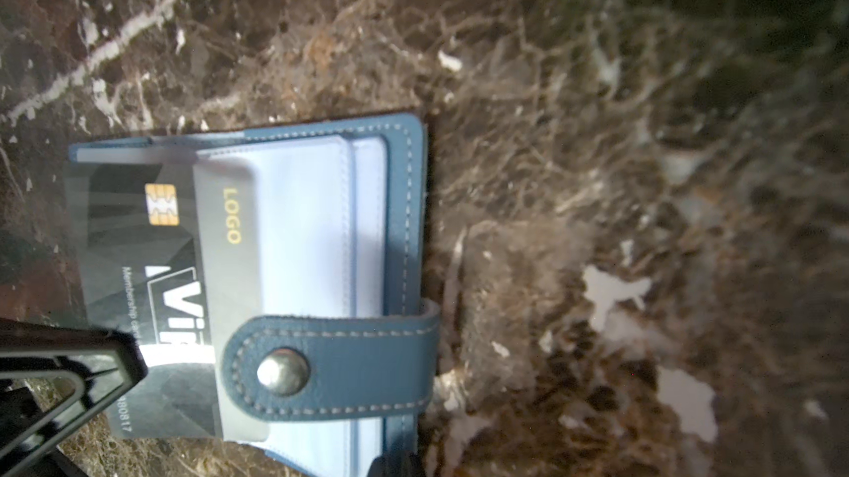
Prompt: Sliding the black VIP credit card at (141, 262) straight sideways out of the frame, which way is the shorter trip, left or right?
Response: left

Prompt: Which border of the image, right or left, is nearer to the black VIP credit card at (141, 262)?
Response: left

